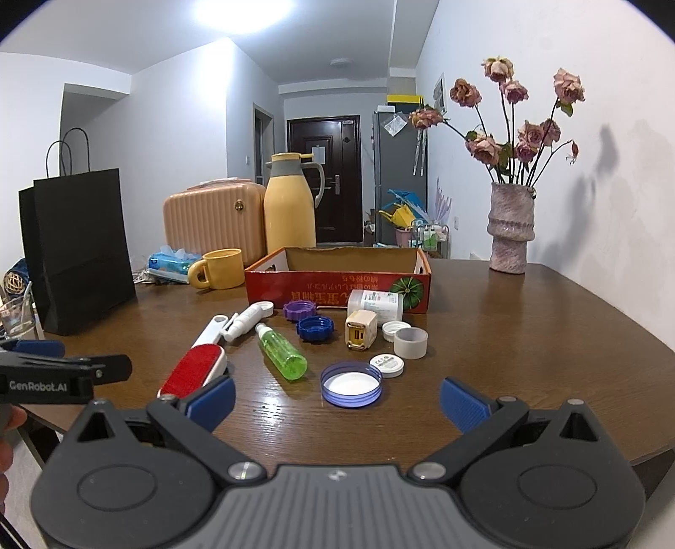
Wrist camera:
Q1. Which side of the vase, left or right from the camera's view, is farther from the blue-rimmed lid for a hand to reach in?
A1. right

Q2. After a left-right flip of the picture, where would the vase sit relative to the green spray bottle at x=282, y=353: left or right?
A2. left

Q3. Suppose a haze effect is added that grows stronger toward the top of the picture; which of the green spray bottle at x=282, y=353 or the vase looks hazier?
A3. the vase

